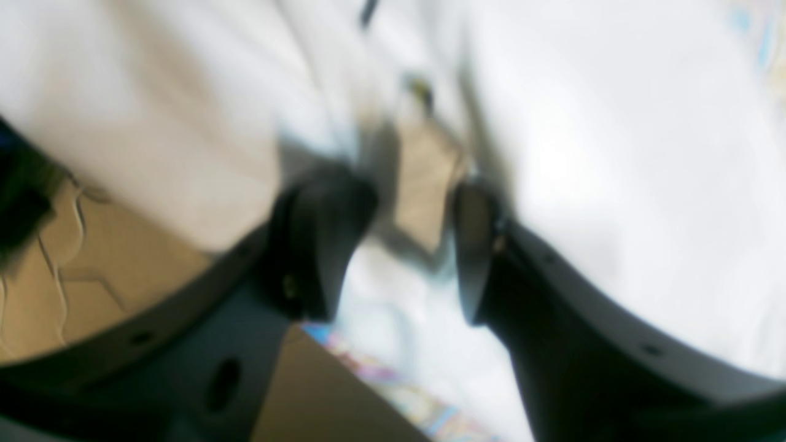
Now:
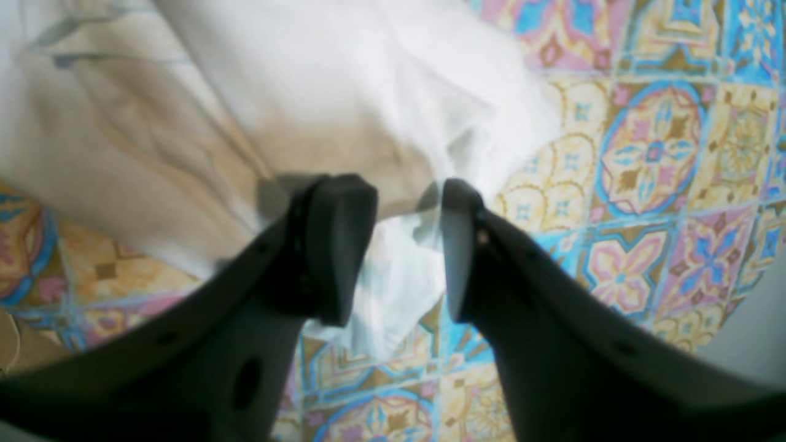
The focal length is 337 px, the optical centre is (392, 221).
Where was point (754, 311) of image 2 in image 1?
out of view
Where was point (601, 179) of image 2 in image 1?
out of view
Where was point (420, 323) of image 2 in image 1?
hidden
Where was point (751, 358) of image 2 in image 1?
out of view
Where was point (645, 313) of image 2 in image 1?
out of view
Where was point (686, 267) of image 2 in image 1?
out of view
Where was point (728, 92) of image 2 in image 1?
out of view
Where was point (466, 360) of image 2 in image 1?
hidden
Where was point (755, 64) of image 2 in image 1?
out of view
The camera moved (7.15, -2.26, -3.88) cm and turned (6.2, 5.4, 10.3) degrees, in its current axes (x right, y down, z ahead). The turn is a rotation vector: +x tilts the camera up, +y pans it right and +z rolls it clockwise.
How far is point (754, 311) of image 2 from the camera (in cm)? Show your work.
In image 1: out of view, so can't triangulate
Depth by eye: about 31.5 cm
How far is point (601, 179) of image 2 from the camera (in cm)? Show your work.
In image 1: out of view, so can't triangulate
Depth by eye: about 21.1 cm
